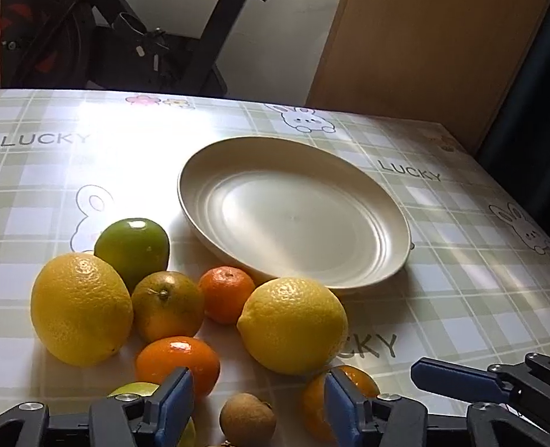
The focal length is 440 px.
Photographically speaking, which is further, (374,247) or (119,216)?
(374,247)

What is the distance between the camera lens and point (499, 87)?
2.129ft

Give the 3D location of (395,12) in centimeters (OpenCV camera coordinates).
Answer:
(19.0, -33.6, 62.1)

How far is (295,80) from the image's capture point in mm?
1472

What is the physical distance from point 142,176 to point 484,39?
22.62 inches

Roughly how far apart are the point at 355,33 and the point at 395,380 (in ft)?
1.852

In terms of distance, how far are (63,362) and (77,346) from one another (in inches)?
1.43

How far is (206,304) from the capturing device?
0.845 ft

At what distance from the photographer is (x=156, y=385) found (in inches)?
7.72

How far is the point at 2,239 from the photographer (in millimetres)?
270

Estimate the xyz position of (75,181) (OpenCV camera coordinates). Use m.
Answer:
(-0.165, -0.038, 0.340)

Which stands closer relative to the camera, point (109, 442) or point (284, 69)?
point (109, 442)

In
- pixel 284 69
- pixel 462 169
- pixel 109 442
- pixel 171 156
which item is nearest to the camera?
pixel 109 442

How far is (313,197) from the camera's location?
1.311 ft

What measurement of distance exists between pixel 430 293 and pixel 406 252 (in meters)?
0.046

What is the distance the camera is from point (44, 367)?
209mm

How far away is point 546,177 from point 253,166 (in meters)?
0.478

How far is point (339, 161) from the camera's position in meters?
0.420

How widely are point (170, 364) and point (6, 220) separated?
0.612ft

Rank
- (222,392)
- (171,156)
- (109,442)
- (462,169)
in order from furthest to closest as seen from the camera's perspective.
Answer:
(462,169)
(171,156)
(222,392)
(109,442)

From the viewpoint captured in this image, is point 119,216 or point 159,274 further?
point 119,216

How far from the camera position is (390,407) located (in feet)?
0.316

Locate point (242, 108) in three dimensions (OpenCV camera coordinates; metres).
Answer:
(-0.039, -0.142, 0.529)
